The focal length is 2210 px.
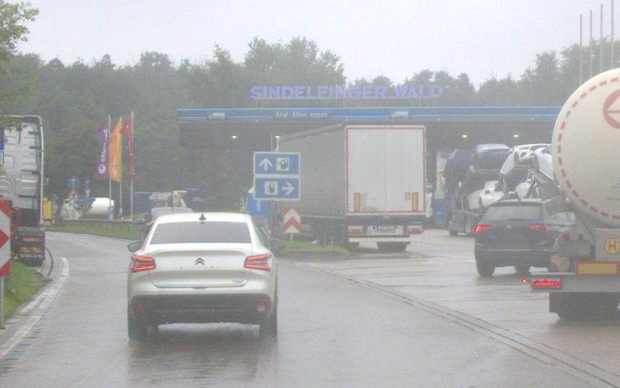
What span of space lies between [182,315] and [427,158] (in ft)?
143

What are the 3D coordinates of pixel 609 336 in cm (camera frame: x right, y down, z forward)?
(352, 166, 2582)

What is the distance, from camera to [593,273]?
27.8m

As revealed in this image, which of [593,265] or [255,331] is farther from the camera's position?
[593,265]

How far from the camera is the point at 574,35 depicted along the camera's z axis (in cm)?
2823

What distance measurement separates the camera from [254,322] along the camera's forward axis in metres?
25.2

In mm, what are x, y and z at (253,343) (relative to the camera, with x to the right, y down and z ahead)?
(-638, 1675, 25042)

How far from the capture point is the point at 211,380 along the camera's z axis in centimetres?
2502

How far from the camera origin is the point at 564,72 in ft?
92.5

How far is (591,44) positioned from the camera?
2827 centimetres

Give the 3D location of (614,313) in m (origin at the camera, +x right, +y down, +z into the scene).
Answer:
(3.84, 1.50, 27.76)

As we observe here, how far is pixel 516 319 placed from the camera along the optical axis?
2828 cm

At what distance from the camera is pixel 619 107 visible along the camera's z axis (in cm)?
2807

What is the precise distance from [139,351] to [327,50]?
47.1m

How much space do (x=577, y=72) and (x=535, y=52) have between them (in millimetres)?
614

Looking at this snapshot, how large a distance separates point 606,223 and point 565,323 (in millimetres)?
1601

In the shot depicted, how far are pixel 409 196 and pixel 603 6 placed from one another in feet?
132

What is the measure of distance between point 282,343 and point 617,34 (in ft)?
21.1

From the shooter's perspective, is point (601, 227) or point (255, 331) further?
point (601, 227)

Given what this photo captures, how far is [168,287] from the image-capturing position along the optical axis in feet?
82.4

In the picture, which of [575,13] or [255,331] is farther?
[575,13]
